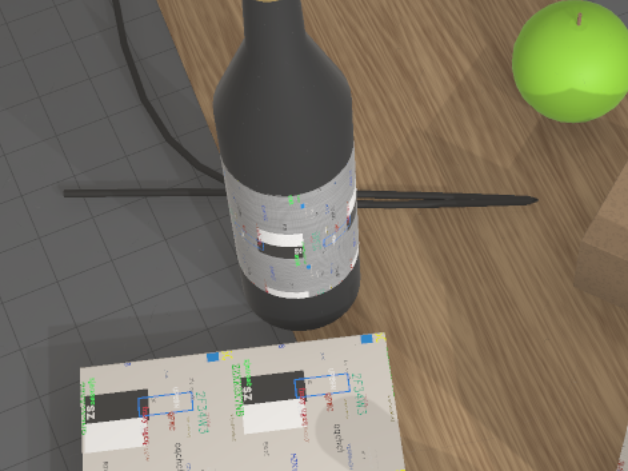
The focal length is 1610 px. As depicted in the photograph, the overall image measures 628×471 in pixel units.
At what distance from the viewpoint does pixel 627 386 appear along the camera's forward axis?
0.98m

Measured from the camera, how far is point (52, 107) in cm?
112.2

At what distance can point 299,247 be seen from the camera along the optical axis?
3.055 ft

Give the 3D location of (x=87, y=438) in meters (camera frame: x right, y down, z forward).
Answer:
(-0.133, 0.119, 0.949)

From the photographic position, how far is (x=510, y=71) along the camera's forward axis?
3.666 ft

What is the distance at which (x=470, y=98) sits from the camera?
1106mm

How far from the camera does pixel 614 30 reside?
41.04 inches

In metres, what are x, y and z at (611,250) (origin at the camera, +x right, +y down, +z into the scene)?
(0.180, 0.009, 0.968)

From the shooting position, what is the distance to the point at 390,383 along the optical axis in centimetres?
95.9

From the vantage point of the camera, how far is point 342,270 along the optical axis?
0.97 metres

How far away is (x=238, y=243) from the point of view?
0.97 meters

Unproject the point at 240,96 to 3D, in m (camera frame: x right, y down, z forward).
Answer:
(-0.039, -0.073, 0.846)
